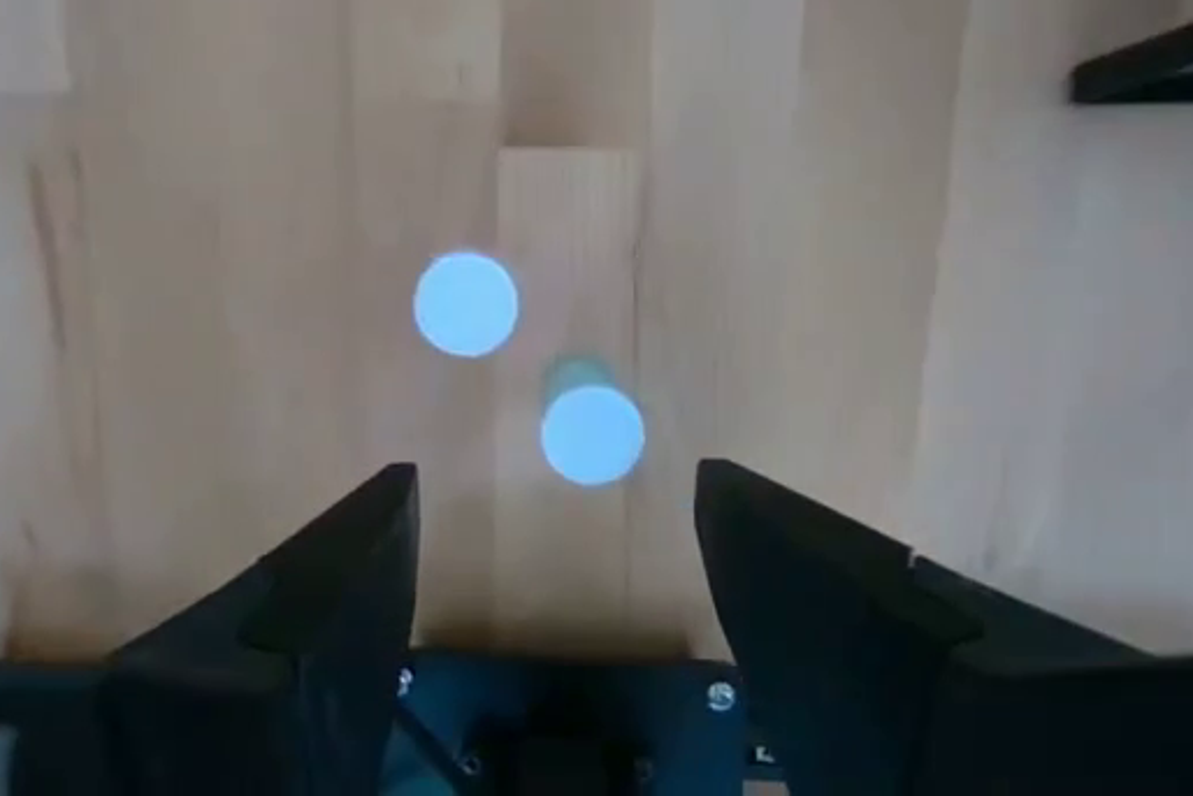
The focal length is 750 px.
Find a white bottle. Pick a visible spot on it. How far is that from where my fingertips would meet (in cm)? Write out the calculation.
Where the fingertips would meet: pixel (558, 501), depth ≈ 10.9 cm
White bottle: pixel (465, 302), depth ≈ 18.7 cm
Forward = object depth − fingertip depth = 18.7 − 10.9 = 7.8 cm
Right of the fingertips ≈ -1.6 cm
Down from the fingertips ≈ -3.6 cm
Distance = √(forward² + right² + down²) = √(7.8² + (-1.6)² + (-3.6)²) = 8.7 cm
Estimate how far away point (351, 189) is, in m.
0.246
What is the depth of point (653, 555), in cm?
26.2
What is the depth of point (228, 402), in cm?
26.2
